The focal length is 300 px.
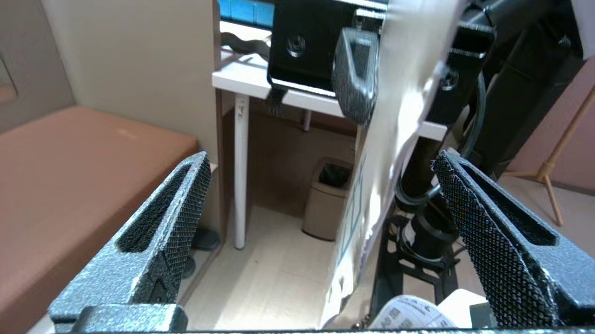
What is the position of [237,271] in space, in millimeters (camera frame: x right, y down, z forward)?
(-225, 378, 1126)

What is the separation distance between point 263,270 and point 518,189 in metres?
1.641

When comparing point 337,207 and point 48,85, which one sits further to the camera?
point 337,207

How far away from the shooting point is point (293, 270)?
1.172 m

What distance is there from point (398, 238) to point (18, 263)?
67.9 centimetres

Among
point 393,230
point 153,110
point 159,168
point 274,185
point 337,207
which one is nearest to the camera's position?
point 393,230

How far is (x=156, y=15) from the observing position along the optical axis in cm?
73.3

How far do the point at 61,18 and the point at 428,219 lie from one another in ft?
3.388

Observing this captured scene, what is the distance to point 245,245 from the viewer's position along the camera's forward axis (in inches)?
47.71

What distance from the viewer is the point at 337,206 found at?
1.185 m

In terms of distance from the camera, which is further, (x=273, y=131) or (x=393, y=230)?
(x=273, y=131)

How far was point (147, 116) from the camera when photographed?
0.916m

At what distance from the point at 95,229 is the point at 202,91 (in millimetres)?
424

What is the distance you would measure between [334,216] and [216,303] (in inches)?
21.15

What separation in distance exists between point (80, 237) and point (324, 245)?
3.006 ft

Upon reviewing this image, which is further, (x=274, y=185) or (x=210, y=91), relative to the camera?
(x=274, y=185)

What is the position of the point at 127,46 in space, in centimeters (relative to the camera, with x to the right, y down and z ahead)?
(-45.4, -33.0, 79.9)

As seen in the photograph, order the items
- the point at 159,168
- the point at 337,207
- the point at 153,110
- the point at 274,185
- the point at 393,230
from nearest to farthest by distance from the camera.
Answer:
the point at 393,230 < the point at 159,168 < the point at 153,110 < the point at 337,207 < the point at 274,185

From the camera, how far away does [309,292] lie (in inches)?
43.71

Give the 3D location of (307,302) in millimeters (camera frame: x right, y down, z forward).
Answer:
(33, 471, 1076)

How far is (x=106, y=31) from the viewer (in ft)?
2.602

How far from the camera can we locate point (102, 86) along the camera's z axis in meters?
0.898

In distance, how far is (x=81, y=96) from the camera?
0.941m
